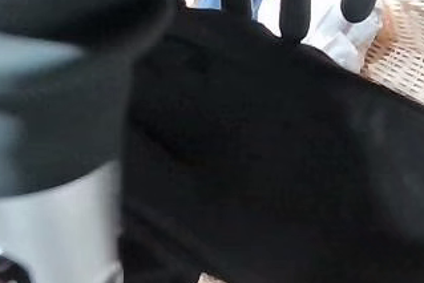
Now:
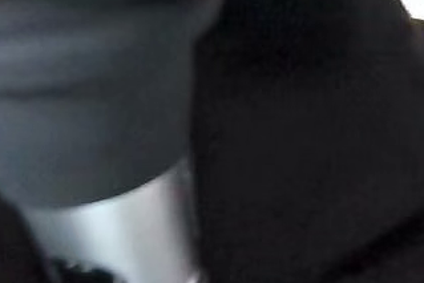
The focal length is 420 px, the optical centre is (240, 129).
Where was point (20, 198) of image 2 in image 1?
on the gripper
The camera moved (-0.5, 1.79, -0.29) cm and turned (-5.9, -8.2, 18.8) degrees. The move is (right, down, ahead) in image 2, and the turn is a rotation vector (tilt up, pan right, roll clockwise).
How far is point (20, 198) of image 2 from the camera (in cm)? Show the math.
Same point in image 1: it moves with the camera, so can't triangulate
Depth by eye ≈ 7.7 cm
